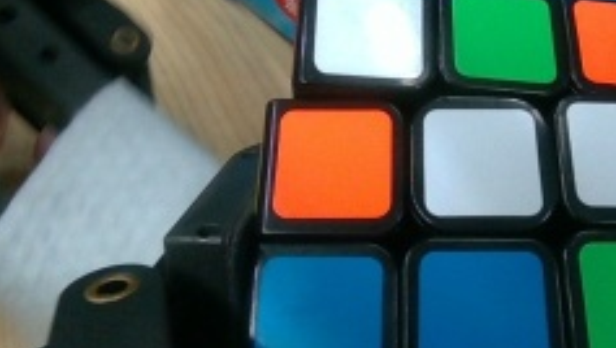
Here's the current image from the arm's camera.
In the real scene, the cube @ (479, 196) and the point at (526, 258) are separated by 0.9cm, point to point.
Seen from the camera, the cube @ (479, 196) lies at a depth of 6.3cm.
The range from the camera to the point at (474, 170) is 6.4cm.
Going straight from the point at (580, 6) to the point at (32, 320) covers 9.0cm.
